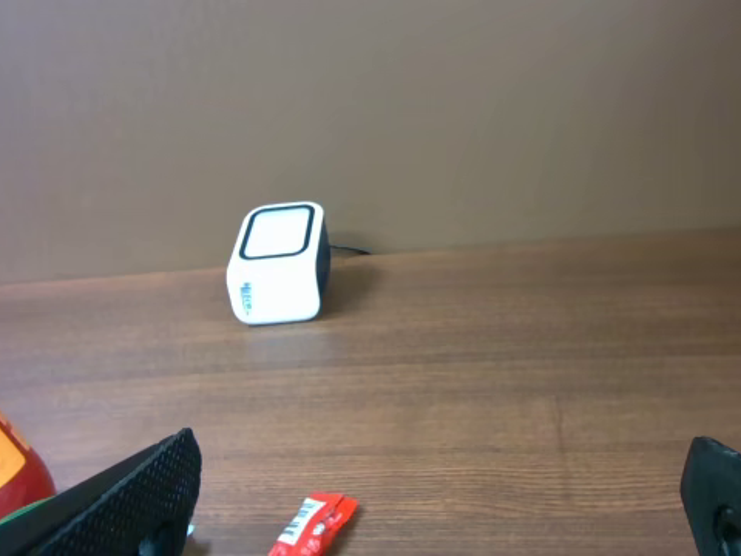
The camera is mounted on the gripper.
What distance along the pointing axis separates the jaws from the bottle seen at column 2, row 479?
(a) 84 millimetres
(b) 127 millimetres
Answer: b
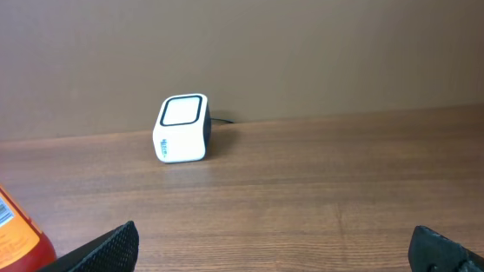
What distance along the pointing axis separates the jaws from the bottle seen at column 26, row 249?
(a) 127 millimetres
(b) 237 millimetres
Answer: a
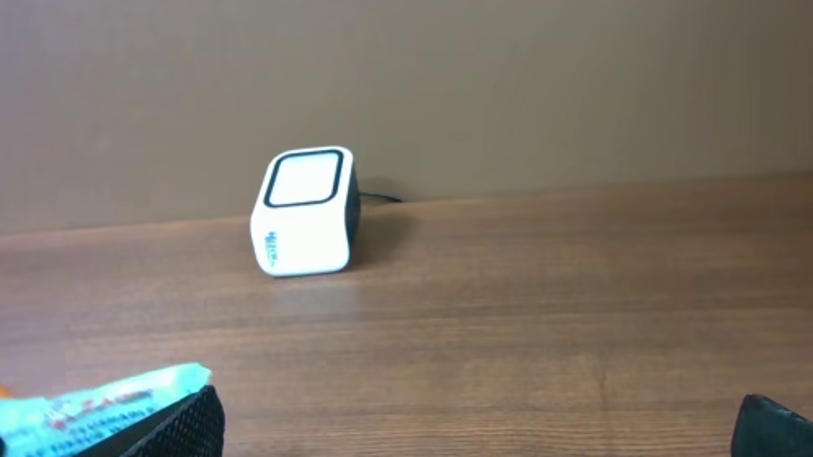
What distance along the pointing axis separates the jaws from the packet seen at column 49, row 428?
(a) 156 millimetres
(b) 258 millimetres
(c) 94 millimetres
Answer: c
